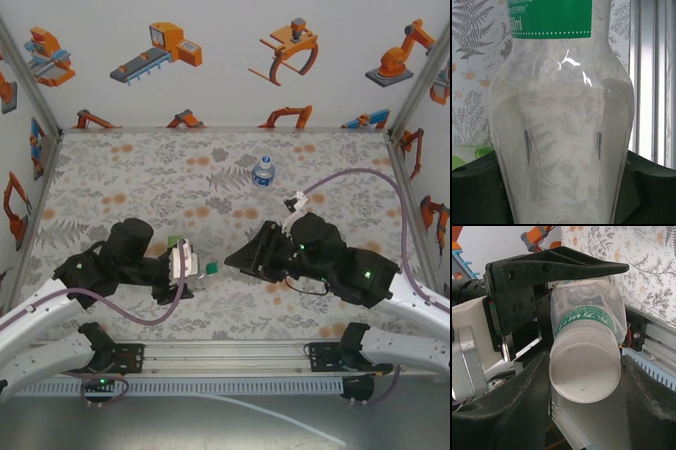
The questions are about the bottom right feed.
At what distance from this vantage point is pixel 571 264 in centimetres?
23.0

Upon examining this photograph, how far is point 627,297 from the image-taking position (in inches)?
20.06

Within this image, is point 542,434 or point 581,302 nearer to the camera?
point 542,434

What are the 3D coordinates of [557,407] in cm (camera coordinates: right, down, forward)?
(-2.3, 26.1, 100.8)

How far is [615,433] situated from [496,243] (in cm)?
57.6

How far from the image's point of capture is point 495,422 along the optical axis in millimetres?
66

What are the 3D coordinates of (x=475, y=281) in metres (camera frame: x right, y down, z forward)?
(-0.089, -0.058, 0.275)

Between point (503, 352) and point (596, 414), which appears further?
point (596, 414)

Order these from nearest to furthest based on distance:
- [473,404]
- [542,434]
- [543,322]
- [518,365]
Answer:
[473,404] → [542,434] → [518,365] → [543,322]

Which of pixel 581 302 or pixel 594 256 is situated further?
pixel 594 256

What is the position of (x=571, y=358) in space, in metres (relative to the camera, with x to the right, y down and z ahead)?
(0.004, 0.011, 0.139)

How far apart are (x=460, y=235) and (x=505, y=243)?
4.36 inches

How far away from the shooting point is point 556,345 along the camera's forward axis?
0.145m

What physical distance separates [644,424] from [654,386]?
0.014 metres

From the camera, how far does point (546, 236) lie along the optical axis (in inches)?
29.71

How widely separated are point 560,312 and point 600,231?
404 mm

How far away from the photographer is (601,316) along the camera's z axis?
0.570 ft

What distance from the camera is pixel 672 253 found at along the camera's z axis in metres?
0.391

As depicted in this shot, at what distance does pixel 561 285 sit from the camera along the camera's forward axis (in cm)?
21.9

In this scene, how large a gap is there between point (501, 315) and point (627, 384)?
130 millimetres

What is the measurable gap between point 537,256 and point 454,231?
0.503 metres

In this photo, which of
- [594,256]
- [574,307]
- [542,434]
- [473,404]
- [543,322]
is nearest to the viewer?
[473,404]

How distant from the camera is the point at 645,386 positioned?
0.313 feet
